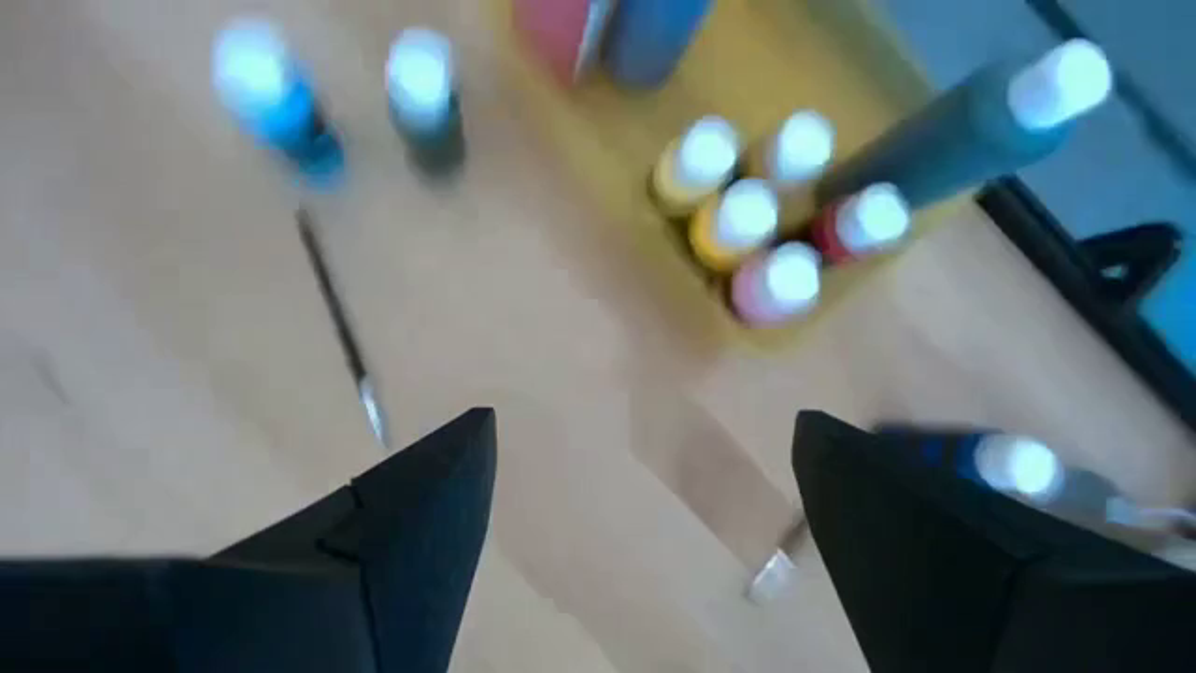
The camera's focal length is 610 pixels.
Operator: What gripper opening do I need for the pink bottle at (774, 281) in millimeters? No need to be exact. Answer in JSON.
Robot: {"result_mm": 32}
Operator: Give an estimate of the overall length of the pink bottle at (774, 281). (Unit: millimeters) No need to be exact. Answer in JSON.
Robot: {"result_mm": 46}
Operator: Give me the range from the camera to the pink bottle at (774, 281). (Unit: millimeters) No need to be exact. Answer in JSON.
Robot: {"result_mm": 276}
